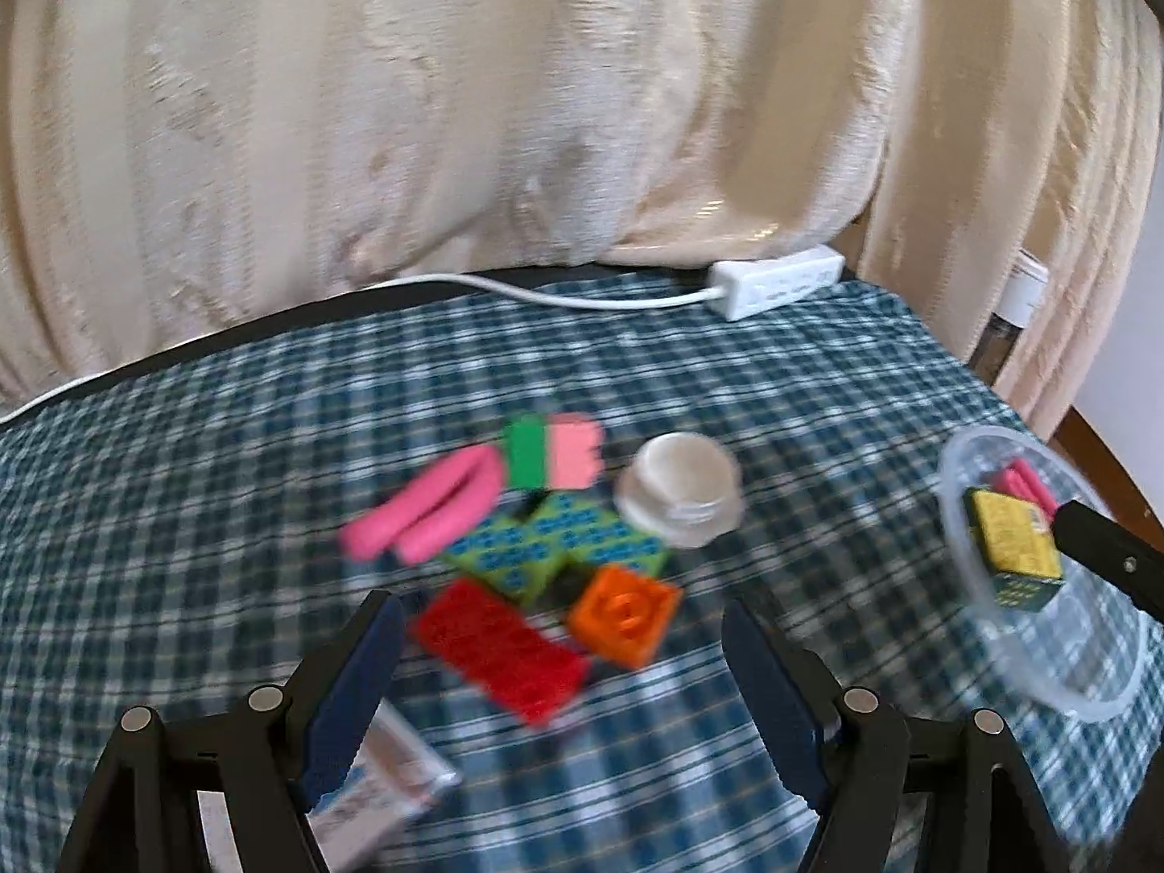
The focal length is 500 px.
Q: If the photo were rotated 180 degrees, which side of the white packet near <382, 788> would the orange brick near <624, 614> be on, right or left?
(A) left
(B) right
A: (A) left
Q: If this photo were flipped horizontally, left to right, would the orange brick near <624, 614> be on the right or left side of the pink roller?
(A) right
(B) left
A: (B) left
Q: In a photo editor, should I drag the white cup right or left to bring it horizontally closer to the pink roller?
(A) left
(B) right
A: (A) left
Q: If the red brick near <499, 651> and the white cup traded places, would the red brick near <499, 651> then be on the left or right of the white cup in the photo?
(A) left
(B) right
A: (B) right
